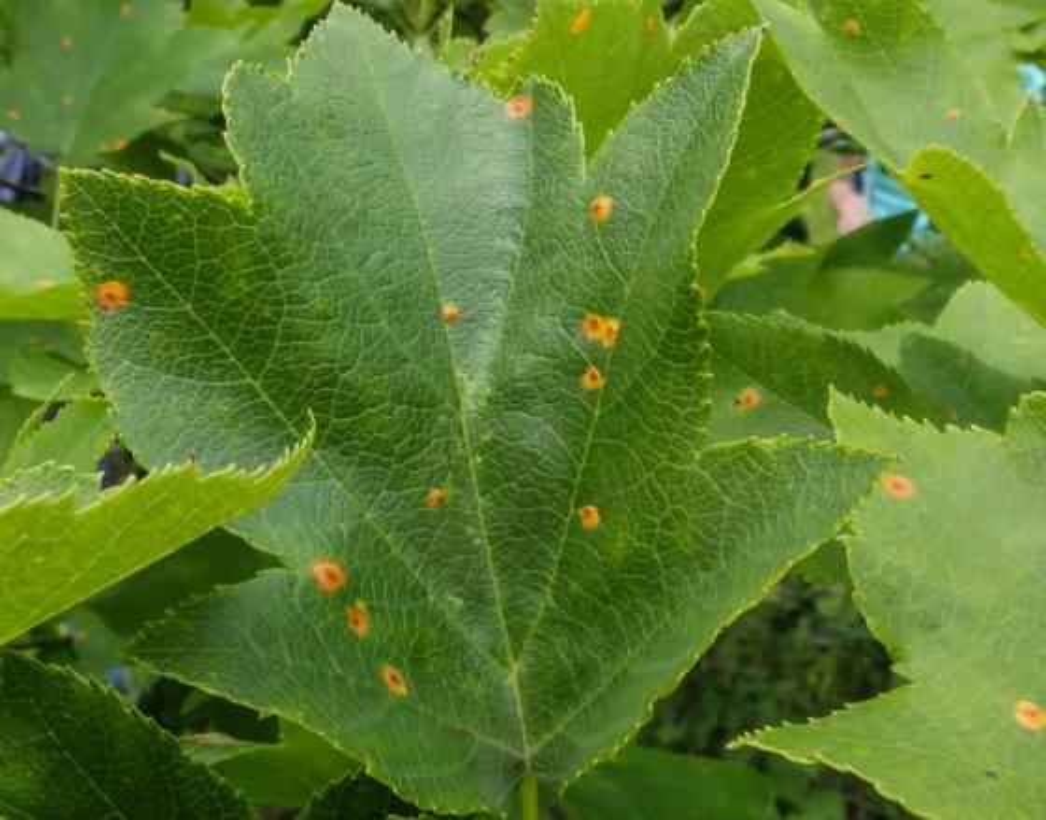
Which object, point column 118, row 148 or the large green leaf at column 452, row 411, has more distance to the camera?
(A) the large green leaf at column 452, row 411
(B) point column 118, row 148
-> (B) point column 118, row 148
How far back from the lens is point column 66, row 699?
(A) 25.6 cm
(B) 12.0 cm
(C) 54.9 cm
(D) 5.6 cm
-> (A) 25.6 cm
Quick one: depth of point column 819, row 4?
(A) 45.0 cm
(B) 28.9 cm
-> (B) 28.9 cm
What distance separates point column 75, row 208 from the camera?
(A) 26.0 cm
(B) 18.3 cm
-> (A) 26.0 cm
